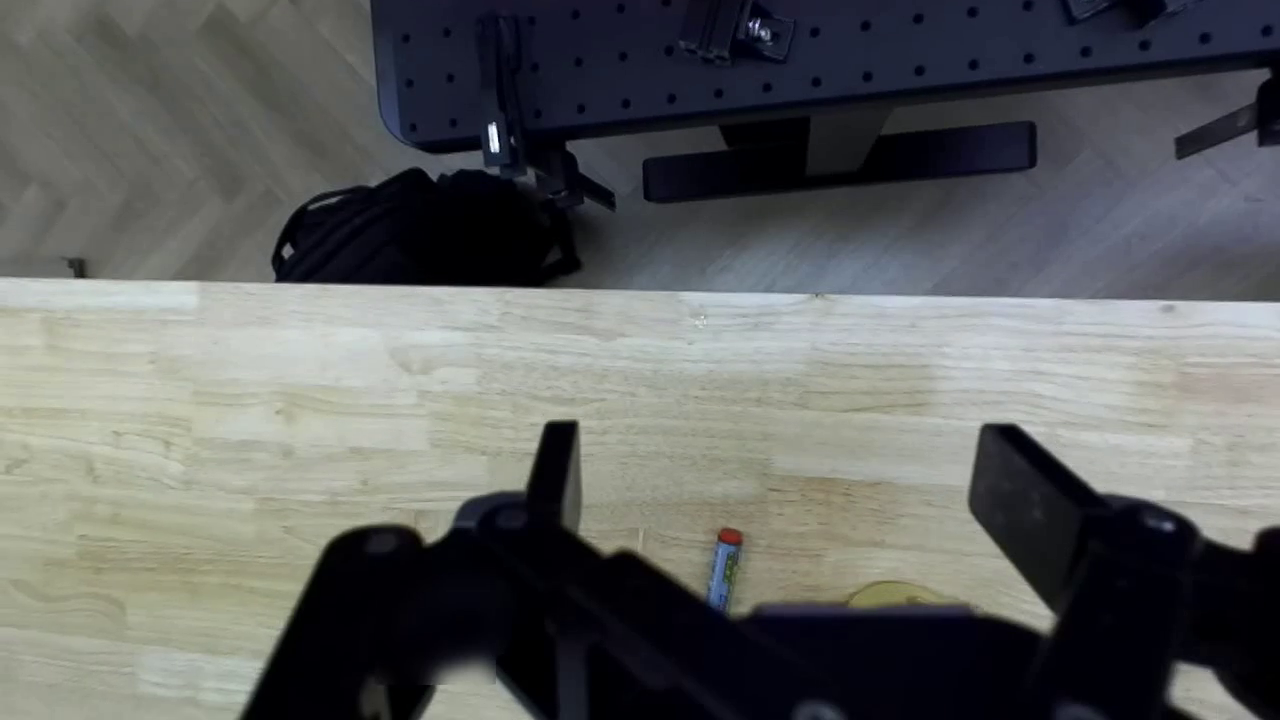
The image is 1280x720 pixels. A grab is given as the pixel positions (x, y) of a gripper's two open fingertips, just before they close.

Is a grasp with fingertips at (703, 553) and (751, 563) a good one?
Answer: Yes

